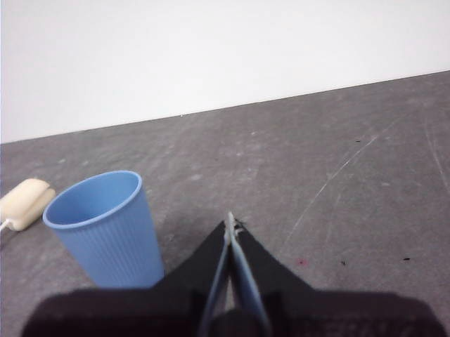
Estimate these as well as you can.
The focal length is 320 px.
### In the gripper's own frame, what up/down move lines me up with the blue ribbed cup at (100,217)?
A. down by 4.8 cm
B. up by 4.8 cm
A.

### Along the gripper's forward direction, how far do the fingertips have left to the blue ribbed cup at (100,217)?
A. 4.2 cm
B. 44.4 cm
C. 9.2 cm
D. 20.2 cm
C.

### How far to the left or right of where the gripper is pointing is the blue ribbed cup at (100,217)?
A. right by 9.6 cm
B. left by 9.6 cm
B.

